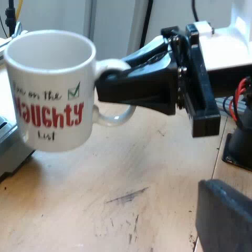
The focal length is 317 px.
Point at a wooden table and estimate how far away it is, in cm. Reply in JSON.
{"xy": [125, 178], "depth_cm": 44.3}
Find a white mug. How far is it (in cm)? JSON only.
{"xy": [52, 89], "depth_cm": 26.1}
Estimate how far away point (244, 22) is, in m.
0.26
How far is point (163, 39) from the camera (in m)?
0.30
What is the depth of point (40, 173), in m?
0.44
